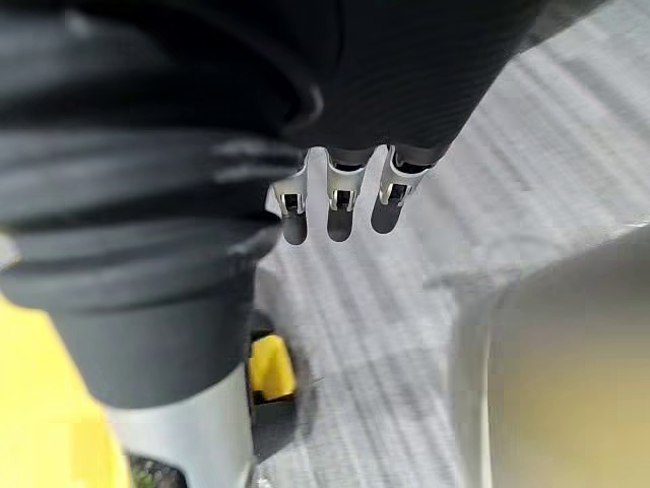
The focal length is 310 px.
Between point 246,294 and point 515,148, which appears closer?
point 246,294

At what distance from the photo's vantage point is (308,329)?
624 mm

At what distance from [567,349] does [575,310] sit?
0.163 feet

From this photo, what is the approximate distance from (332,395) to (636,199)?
590 millimetres

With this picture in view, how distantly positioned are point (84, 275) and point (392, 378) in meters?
0.56

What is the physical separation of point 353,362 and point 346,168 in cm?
50.7

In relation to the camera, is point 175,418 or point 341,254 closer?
point 175,418

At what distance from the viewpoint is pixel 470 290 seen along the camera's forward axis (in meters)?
0.53

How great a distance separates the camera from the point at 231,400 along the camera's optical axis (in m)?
0.06

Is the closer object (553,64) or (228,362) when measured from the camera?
(228,362)

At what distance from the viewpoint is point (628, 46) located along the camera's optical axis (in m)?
0.53

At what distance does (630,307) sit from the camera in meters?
0.13

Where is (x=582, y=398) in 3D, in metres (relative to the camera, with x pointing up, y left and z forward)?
(-0.076, -0.143, 0.163)

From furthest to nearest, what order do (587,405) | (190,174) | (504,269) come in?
(504,269)
(587,405)
(190,174)

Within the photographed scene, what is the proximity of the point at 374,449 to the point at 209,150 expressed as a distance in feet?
1.96

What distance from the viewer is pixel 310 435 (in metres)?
0.56

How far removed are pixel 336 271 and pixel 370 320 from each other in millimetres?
121

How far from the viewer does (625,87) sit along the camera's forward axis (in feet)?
1.68

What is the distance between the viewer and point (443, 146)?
104 millimetres

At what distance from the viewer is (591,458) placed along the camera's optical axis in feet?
0.49

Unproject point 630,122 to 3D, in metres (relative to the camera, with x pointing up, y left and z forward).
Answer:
(0.223, -0.521, 0.496)

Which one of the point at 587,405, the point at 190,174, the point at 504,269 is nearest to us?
the point at 190,174

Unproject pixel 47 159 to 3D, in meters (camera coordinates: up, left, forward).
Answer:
(0.012, 0.032, 0.036)
